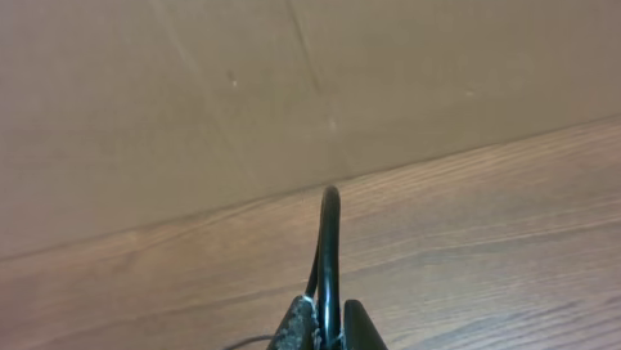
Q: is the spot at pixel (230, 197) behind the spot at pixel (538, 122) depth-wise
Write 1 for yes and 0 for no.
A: 1
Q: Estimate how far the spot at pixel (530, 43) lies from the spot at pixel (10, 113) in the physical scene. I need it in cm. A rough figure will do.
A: 66
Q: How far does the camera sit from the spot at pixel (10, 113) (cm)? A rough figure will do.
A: 55
